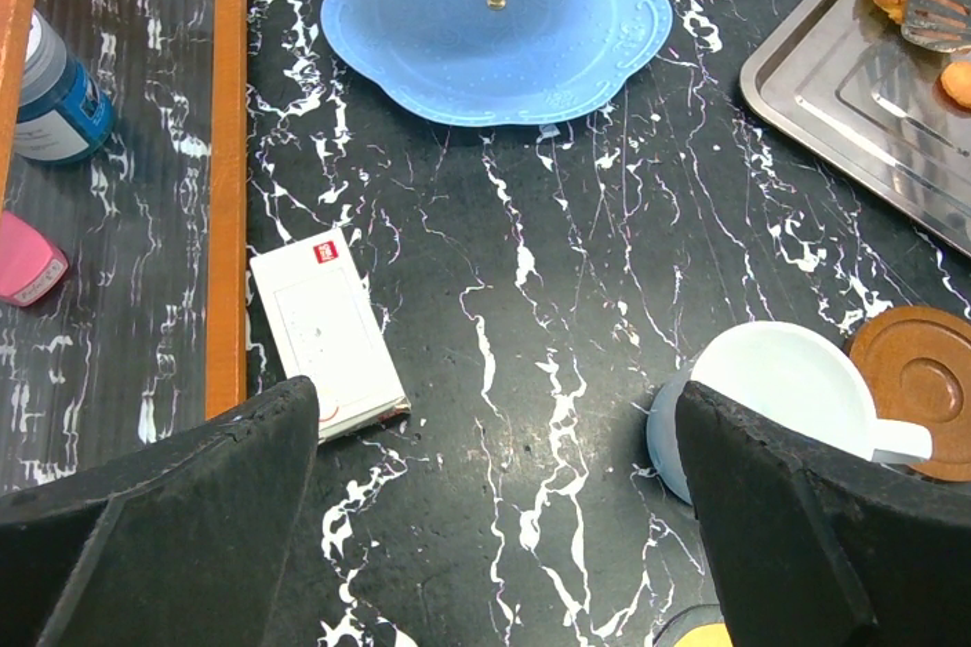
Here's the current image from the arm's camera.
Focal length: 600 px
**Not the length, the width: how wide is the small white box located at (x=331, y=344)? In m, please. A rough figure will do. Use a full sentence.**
The estimated width of the small white box located at (x=331, y=344) is 0.05 meters.

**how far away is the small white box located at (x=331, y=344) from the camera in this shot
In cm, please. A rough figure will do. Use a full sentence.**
The small white box located at (x=331, y=344) appears at a camera distance of 32 centimeters.

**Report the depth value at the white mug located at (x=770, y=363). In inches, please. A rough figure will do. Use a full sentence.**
The white mug located at (x=770, y=363) is at a depth of 11 inches.

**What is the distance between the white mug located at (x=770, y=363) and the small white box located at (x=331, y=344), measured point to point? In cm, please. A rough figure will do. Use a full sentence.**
The actual distance between the white mug located at (x=770, y=363) and the small white box located at (x=331, y=344) is close to 22 centimeters.

